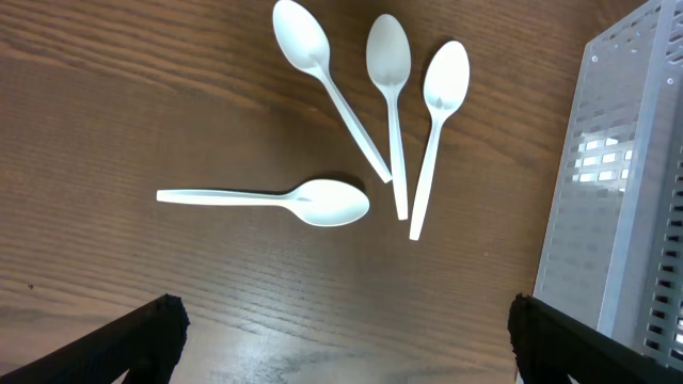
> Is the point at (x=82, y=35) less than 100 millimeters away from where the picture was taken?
No.
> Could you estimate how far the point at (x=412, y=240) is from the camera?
29.6 centimeters.
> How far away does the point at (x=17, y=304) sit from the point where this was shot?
26.4 centimeters.
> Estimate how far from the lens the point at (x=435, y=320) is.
29.7 centimeters.
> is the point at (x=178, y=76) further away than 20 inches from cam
No.
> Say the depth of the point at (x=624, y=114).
24.4 centimeters.
